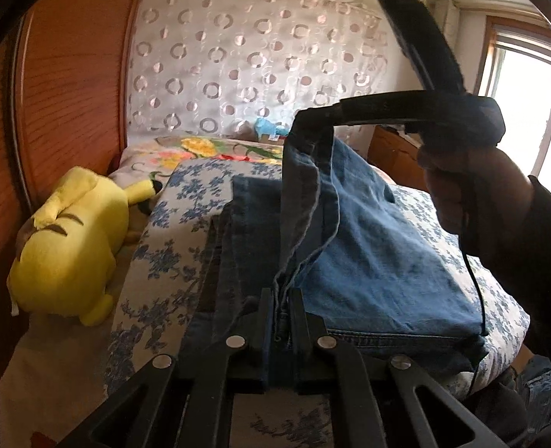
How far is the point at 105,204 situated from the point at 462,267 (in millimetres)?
740

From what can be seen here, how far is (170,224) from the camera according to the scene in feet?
0.95

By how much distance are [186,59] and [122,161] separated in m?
1.23

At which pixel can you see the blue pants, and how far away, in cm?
[369,249], 20.7 cm

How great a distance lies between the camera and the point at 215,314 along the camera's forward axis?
18.1 cm

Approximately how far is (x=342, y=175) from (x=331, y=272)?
0.448 feet

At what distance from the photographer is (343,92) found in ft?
6.22

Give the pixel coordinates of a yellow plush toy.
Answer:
(71, 245)

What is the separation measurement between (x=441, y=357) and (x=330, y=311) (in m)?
0.11

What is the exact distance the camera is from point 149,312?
184mm

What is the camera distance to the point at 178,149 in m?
1.08

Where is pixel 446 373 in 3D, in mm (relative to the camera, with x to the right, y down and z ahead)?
(156, 133, 145)

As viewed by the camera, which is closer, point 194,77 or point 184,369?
point 184,369

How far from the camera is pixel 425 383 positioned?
0.05 meters

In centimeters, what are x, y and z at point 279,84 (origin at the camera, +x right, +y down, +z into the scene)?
(2.8, -119.3, 180.8)

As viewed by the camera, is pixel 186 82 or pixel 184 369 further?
pixel 186 82

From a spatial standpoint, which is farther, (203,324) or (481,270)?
(481,270)

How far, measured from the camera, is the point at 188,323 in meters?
0.19

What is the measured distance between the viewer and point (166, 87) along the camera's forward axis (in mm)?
1605
